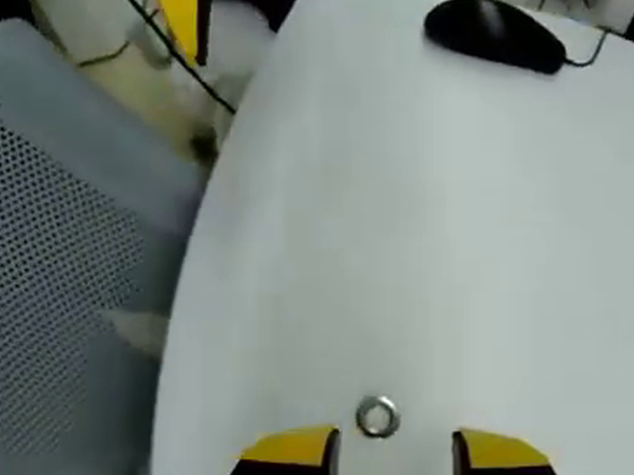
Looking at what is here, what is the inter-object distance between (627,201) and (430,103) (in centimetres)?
14.1

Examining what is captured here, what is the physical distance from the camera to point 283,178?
20.5 cm

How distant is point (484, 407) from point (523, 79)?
219mm

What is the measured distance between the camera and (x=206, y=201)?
207 millimetres

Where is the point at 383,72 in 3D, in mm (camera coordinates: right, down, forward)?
(41, -113, 232)

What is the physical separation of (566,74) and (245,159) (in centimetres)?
24.2

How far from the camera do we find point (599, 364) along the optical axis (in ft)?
0.445

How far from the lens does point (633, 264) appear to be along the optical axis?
15.3 centimetres

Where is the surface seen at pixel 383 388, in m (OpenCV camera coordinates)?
(0.028, 0.066, 0.151)

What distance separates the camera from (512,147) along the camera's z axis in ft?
0.637

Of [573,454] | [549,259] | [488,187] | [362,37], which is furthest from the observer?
[362,37]

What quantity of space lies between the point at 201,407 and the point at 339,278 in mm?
93

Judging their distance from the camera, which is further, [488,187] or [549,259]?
[488,187]

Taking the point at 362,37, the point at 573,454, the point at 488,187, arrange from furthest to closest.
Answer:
the point at 362,37, the point at 488,187, the point at 573,454

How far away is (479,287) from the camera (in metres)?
0.163

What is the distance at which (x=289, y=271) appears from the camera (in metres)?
0.181

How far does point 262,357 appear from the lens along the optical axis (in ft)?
0.543

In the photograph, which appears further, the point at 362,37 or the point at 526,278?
the point at 362,37

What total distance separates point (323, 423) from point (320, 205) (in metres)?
0.108

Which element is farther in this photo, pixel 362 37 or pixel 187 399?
pixel 362 37

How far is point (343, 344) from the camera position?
0.162m

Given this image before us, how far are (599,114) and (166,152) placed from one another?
0.957 ft

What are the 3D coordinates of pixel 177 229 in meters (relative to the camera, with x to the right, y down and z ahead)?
(-0.086, -0.006, 0.218)
